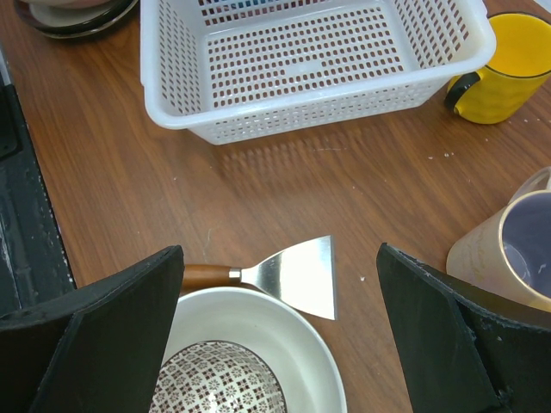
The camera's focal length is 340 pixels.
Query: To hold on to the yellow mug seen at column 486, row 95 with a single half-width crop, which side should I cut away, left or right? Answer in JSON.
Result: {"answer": "left"}
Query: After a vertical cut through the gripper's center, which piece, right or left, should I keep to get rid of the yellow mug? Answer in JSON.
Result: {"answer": "left"}
